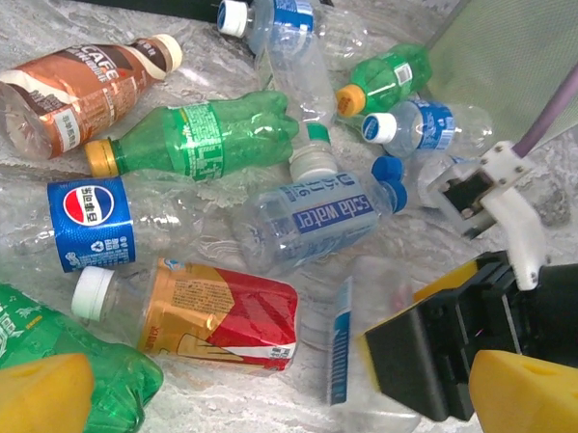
Operator: Suppose the large green bottle at (9, 330) stays put and the small green bottle at (218, 137) gets nudged away from it. Seen from the camera, does the small green bottle at (218, 137) slide right or left?
Robot: right
Operator: If this photo were rotated a quarter turn clockwise, would the white-capped blue-labelled bottle at (418, 125) end up above or below the large green bottle at (9, 330)?
Robot: below
Operator: If the gripper's lateral error is its position minus the small green bottle at (218, 137)'s, with rightward positive in the camera view, is that error negative or positive?
Robot: positive
Operator: If this photo were mirrored horizontally, which would appear on the right, the white-capped blue-labelled bottle at (418, 125) or the Pepsi bottle at (42, 229)?
Robot: the Pepsi bottle
Operator: If depth keying removed only the more distant of the white-capped blue-labelled bottle at (418, 125) and the large green bottle at (9, 330), would the large green bottle at (9, 330) stay in the picture?
Robot: yes
